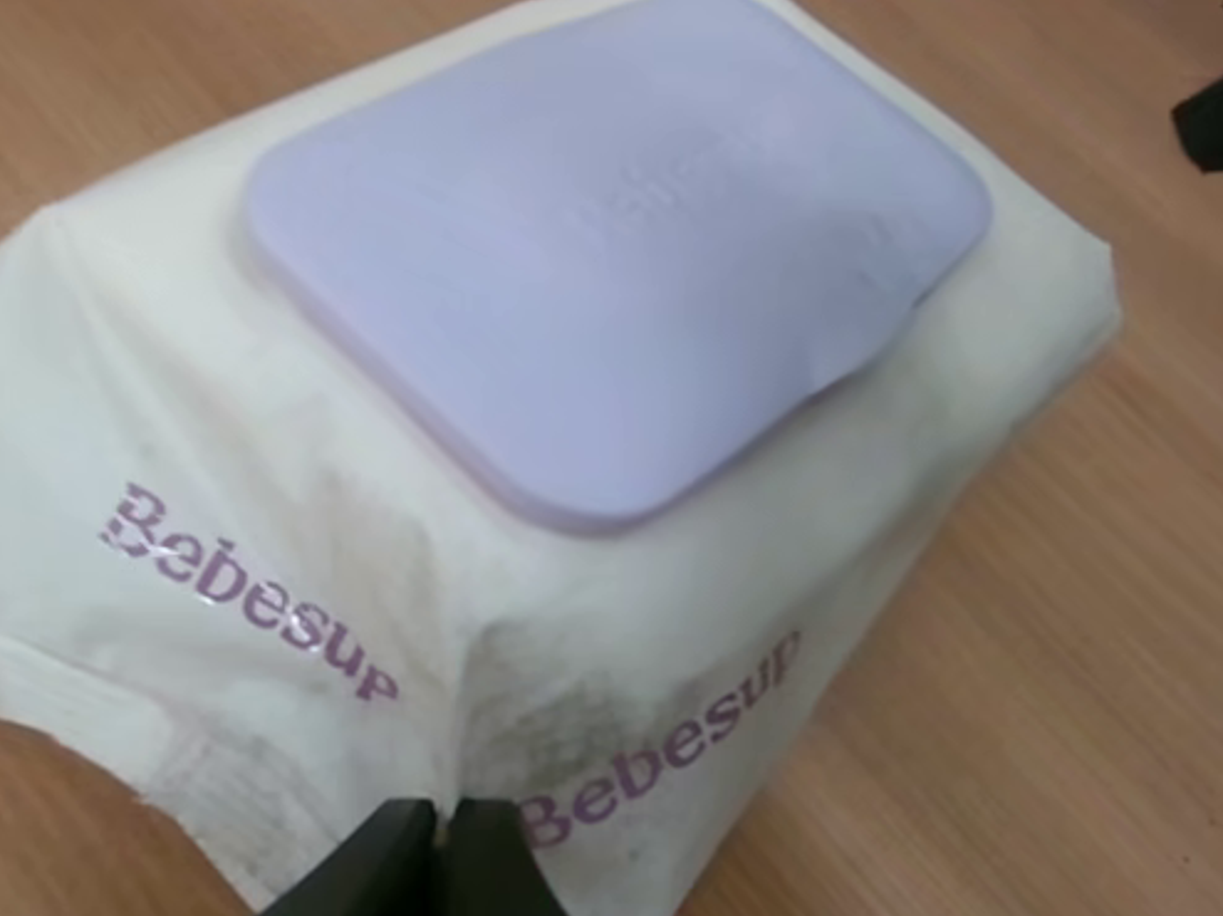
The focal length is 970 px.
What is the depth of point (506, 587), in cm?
11.1
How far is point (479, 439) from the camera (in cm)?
11.1
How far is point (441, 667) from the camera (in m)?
0.11
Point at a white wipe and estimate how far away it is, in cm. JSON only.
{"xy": [115, 511], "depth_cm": 12.0}
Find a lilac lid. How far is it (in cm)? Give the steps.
Location: (647, 221)
Endpoints: (462, 62), (801, 402)
Size in the image = sqrt((801 - 462)**2 + (402 - 62)**2) = 480 px
True size ~ 7.0 cm
Depth = focal length * true size / size in the image = 970 * 7.0 / 480 = 14.1 cm
